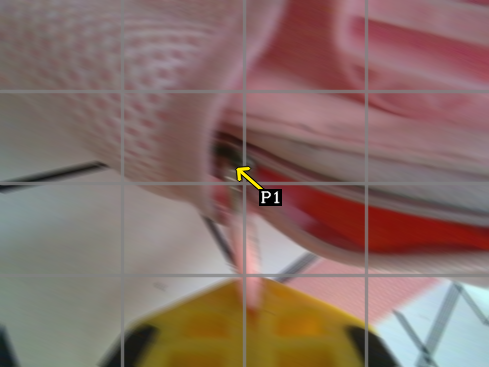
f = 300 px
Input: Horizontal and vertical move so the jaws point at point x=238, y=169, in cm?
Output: 0 to the left / 5 up
